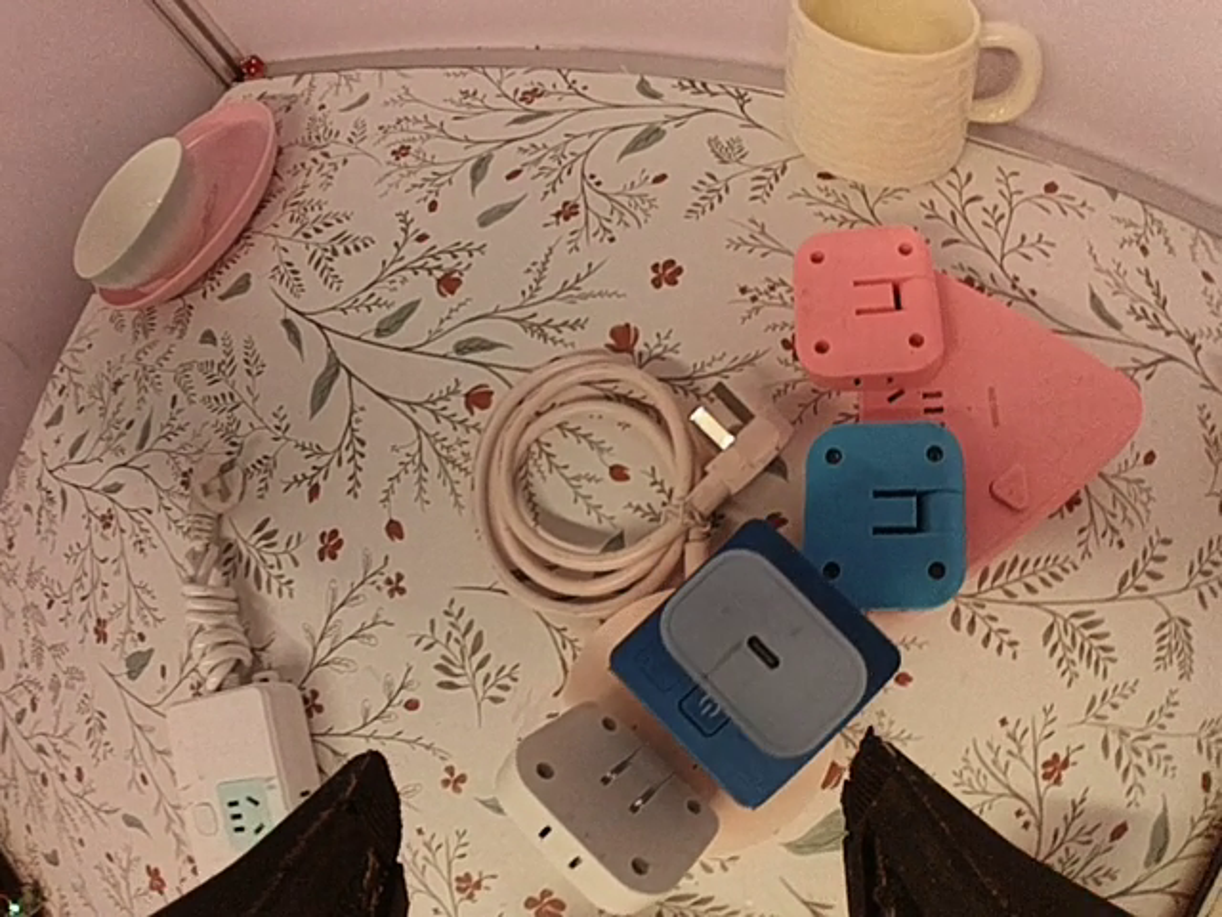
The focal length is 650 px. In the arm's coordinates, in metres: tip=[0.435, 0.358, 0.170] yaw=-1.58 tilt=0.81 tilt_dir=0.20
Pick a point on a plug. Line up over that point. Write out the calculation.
Plug: pixel (747, 451)
Spot straight below the gripper: (679, 745)
Gap right in the picture ≈ 0.022 m
Gap up in the picture ≈ 0.099 m
Picture right, in the arm's axes = (cos(yaw), sin(yaw)) = (cos(-1.58), sin(-1.58)) = (-0.009, -1.000)
Picture up, in the arm's axes = (-sin(yaw), cos(yaw)) = (1.000, -0.009)
Move = gap right · picture right + gap up · picture up = 0.022 · (-0.009, -1.000) + 0.099 · (1.000, -0.009) = (0.099, -0.023) m
Goal = tip + move = (0.435, 0.358) + (0.099, -0.023) = (0.534, 0.335) m
Length of the move = √(0.099² + (-0.023)²) = 0.102 m
Lined up already (within 0.02 m)? 0.102 ≥ 0.02, so no
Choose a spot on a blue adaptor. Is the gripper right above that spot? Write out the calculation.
Blue adaptor: pixel (883, 512)
Spot straight below the gripper: (679, 745)
Gap right in the picture ≈ 0.066 m
Gap up in the picture ≈ 0.069 m
Picture right, in the arm's axes = (cos(yaw), sin(yaw)) = (cos(-1.58), sin(-1.58)) = (-0.009, -1.000)
Picture up, in the arm's axes = (-sin(yaw), cos(yaw)) = (1.000, -0.009)
Move = gap right · picture right + gap up · picture up = 0.066 · (-0.009, -1.000) + 0.069 · (1.000, -0.009) = (0.068, -0.067) m
Goal = tip + move = (0.435, 0.358) + (0.068, -0.067) = (0.503, 0.291) m
Length of the move = √(0.068² + (-0.067)²) = 0.095 m
Lined up (within 0.02 m)? 0.095 ≥ 0.02, so no
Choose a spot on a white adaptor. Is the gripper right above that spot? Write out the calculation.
White adaptor: pixel (611, 812)
Spot straight below the gripper: (679, 745)
Gap right in the picture ≈ -0.024 m
Gap up in the picture ≈ -0.022 m
Picture right, in the arm's axes = (cos(yaw), sin(yaw)) = (cos(-1.58), sin(-1.58)) = (-0.009, -1.000)
Picture up, in the arm's axes = (-sin(yaw), cos(yaw)) = (1.000, -0.009)
Move = gap right · picture right + gap up · picture up = -0.024 · (-0.009, -1.000) + (-0.022) · (1.000, -0.009) = (-0.022, 0.024) m
Goal = tip + move = (0.435, 0.358) + (-0.022, 0.024) = (0.413, 0.382) m
Length of the move = √((-0.022)² + 0.024²) = 0.033 m
Lined up (within 0.02 m)? 0.033 ≥ 0.02, so no
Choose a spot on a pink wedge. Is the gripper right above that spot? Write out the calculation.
Pink wedge: pixel (1051, 423)
Spot straight below the gripper: (679, 745)
Gap right in the picture ≈ 0.138 m
Gap up in the picture ≈ 0.095 m
Picture right, in the arm's axes = (cos(yaw), sin(yaw)) = (cos(-1.58), sin(-1.58)) = (-0.009, -1.000)
Picture up, in the arm's axes = (-sin(yaw), cos(yaw)) = (1.000, -0.009)
Move = gap right · picture right + gap up · picture up = 0.138 · (-0.009, -1.000) + 0.095 · (1.000, -0.009) = (0.094, -0.139) m
Goal = tip + move = (0.435, 0.358) + (0.094, -0.139) = (0.529, 0.219) m
Length of the move = √(0.094² + (-0.139)²) = 0.168 m
Lined up (within 0.02 m)? 0.168 ≥ 0.02, so no
